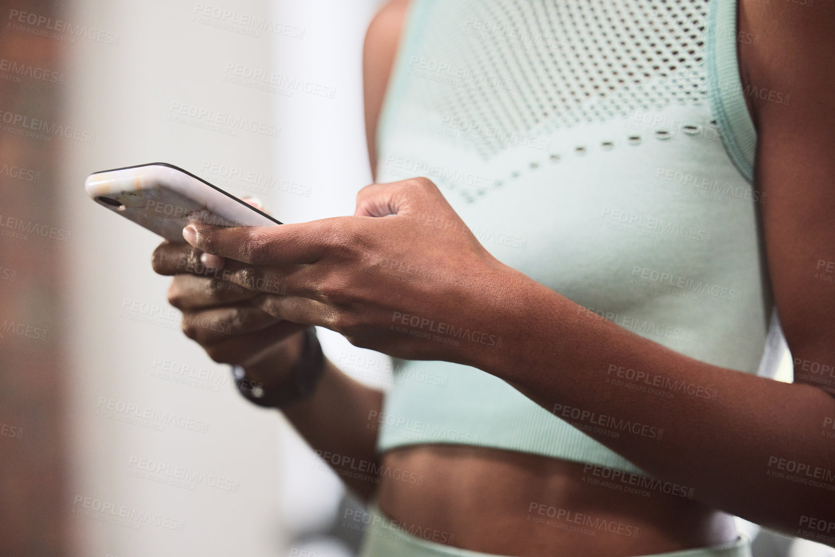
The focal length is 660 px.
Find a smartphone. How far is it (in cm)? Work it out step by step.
Position in the image: (170, 200)
Opposite edges: (84, 183), (280, 223)
Size in pixels = √((280 − 84)² + (223 − 183)²) = 200 px
Real size ≈ 8.6 cm
Distance = focal length × real size ÷ size in pixels = 660 × 8.6 ÷ 200 = 28.4 cm
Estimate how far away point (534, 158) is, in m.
0.38
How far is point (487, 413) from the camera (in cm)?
35.7
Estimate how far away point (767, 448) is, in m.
0.30
